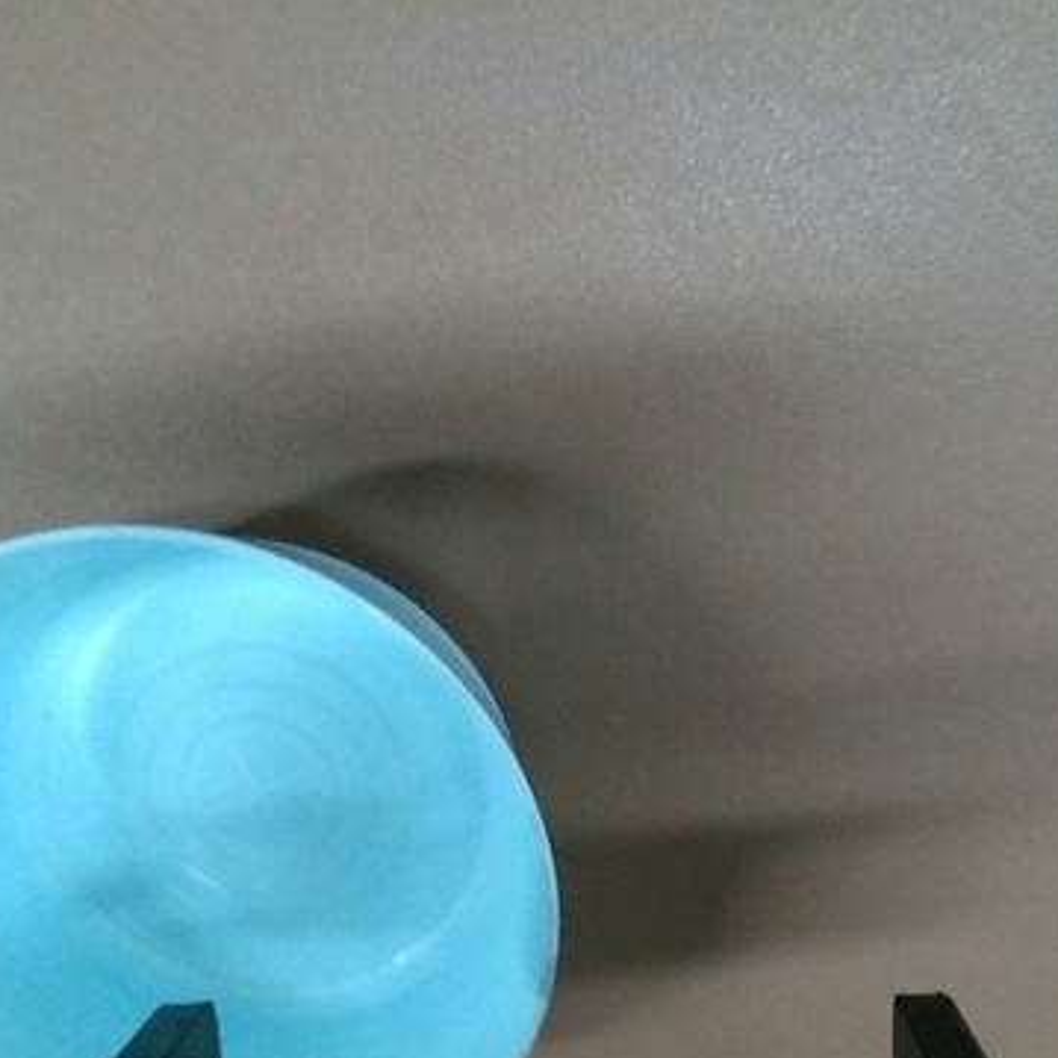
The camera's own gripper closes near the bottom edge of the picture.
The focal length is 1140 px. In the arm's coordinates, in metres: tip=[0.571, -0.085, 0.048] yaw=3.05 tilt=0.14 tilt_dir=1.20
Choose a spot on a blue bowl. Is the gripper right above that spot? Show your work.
Blue bowl: at (119, 770)
Spot straight below the gripper: (585, 856)
Error right in the image ≈ -0.087 m
Error up in the image ≈ 0.018 m
Image right, in the arm's axes = (cos(yaw), sin(yaw)) = (cos(3.05), sin(3.05)) = (-0.996, 0.091)
Image up, in the arm's axes = (-sin(yaw), cos(yaw)) = (-0.091, -0.996)
Move = error right * image right + error up * image up = -0.087 * (-0.996, 0.091) + 0.018 * (-0.091, -0.996) = (0.085, -0.026) m
New position = tip + move = (0.571, -0.085) + (0.085, -0.026) = (0.656, -0.111) m
Length of the move = sqrt(0.085^2 + (-0.026)^2) = 0.089 m
Lined up (within 0.02 m)? 0.089 >= 0.02, so no
